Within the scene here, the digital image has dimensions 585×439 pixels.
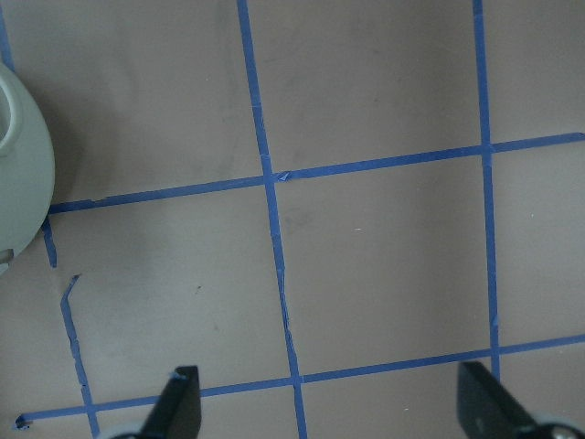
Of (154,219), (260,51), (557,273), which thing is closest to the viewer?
(260,51)

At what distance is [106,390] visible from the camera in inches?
19.53

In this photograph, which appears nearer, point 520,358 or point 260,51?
point 260,51

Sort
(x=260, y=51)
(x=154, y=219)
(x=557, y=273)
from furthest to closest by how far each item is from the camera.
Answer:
(x=557, y=273)
(x=154, y=219)
(x=260, y=51)

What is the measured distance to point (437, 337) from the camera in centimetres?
49.9

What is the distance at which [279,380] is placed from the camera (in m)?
0.502

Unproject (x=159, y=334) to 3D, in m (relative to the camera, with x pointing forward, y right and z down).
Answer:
(0.485, -0.153, 0.129)

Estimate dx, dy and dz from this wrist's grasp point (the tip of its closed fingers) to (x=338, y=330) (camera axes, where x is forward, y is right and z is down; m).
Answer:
(0.332, 0.040, 0.069)

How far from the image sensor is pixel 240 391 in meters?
0.503

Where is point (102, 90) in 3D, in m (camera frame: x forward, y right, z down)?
(0.432, -0.194, -0.133)

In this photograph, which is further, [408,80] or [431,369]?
[431,369]

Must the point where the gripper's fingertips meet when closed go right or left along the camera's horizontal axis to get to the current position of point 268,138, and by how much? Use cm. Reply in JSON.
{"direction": "left", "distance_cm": 3.9}

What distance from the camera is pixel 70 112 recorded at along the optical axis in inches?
17.10

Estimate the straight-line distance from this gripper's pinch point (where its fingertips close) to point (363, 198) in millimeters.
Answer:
320

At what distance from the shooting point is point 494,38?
1.425 feet

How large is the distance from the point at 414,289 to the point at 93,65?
418 mm

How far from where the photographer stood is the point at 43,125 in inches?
15.42

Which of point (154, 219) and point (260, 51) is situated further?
point (154, 219)

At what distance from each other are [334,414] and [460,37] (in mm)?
447

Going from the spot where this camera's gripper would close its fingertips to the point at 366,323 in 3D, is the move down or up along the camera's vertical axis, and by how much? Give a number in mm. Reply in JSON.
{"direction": "down", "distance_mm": 61}

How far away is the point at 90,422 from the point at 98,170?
30.0 centimetres

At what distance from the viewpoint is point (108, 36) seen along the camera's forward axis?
0.422 m

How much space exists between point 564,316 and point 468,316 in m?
0.116

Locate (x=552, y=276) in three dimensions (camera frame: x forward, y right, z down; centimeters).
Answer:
(49.0, 30.0, 6.4)

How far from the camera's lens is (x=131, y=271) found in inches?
18.49

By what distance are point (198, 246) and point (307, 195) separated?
13.2 cm

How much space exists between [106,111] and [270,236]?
0.214 m
